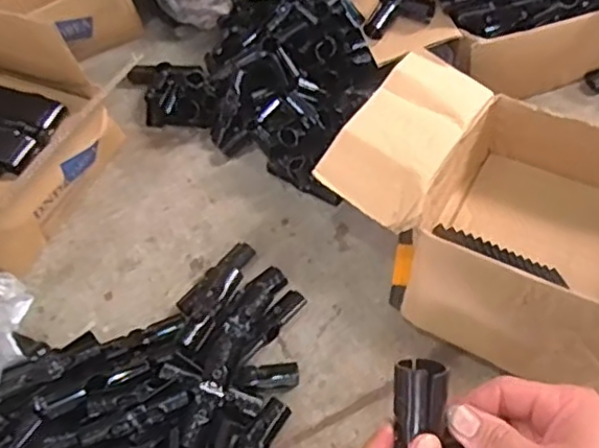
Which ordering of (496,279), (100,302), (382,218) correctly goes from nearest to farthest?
(496,279) < (382,218) < (100,302)

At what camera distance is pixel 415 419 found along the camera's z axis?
37.3 cm

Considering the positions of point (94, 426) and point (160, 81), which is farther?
point (160, 81)

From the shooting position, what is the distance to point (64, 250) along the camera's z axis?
3.382ft

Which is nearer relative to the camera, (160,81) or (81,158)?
(81,158)

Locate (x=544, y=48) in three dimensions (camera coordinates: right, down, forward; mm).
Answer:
(383, -275, 1018)

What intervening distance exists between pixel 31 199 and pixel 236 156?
316 mm

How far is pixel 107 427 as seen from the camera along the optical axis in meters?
0.802

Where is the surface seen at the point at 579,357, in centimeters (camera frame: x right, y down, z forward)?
(32.8, 15.7, 75.8)

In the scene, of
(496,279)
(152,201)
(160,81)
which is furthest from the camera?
(160,81)

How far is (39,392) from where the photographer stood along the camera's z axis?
867mm

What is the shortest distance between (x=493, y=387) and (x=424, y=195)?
0.474 metres

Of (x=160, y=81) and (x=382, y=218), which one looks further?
(x=160, y=81)

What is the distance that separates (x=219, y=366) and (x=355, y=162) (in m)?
0.314

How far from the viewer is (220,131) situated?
1.103 m

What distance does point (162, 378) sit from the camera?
0.830m

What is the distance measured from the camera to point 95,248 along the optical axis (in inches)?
40.30

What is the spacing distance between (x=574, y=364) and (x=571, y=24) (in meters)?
0.529

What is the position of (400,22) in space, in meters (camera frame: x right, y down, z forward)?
(0.158, -0.314, 1.025)

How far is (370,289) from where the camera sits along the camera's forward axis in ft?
3.021

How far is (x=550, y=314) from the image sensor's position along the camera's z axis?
2.447ft

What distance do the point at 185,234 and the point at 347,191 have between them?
28.9cm

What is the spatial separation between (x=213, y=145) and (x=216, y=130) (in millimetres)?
28
